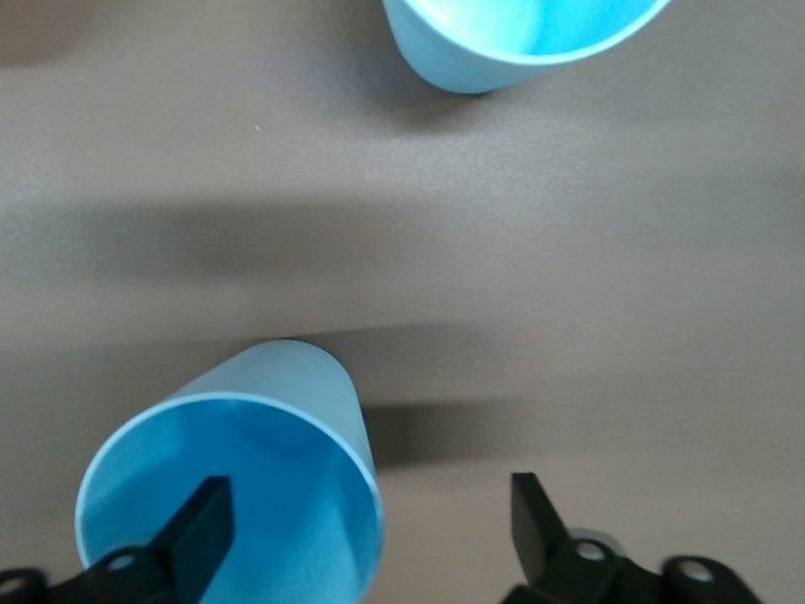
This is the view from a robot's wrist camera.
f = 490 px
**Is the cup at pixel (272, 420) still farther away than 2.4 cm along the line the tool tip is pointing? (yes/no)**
Yes

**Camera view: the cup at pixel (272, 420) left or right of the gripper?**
Pretty sure it's left.

